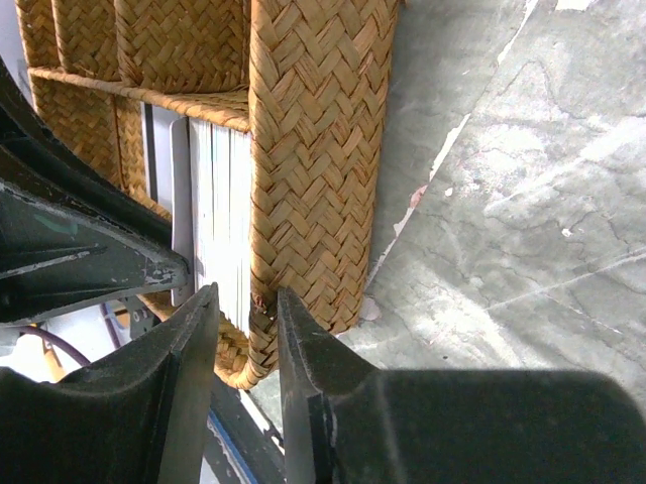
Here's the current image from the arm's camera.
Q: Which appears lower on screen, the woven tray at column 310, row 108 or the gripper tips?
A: In the picture, the gripper tips appear lower than the woven tray at column 310, row 108.
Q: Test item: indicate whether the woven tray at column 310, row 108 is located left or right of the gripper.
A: It's right for the woven tray at column 310, row 108.
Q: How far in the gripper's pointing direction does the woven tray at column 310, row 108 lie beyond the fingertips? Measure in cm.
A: That'd be 3.1 cm.
